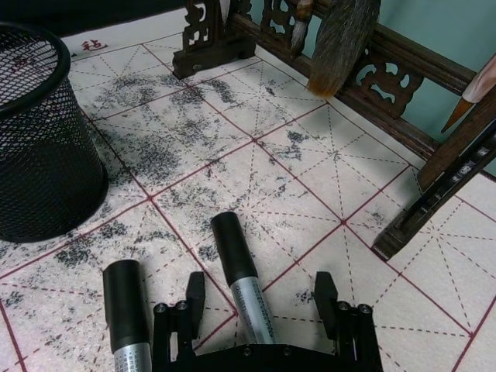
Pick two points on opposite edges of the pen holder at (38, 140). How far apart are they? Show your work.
True size: about 12.0 cm
Edge pixels: (54, 35), (54, 236)
Size in the image = 236 - 35 = 201 px
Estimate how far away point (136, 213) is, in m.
0.213
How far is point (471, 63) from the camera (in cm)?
25.7
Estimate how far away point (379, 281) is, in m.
0.199
